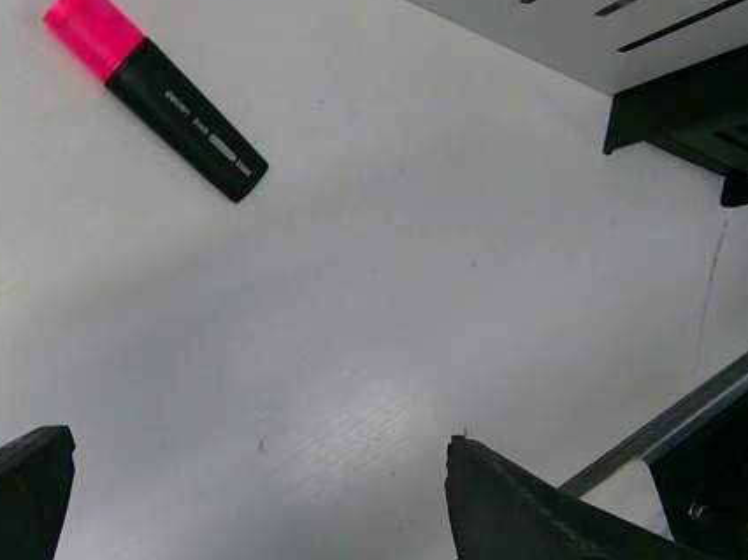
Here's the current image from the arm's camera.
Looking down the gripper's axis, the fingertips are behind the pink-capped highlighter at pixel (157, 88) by 18 centimetres.
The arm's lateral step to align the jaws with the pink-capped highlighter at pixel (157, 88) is 5 centimetres to the left.
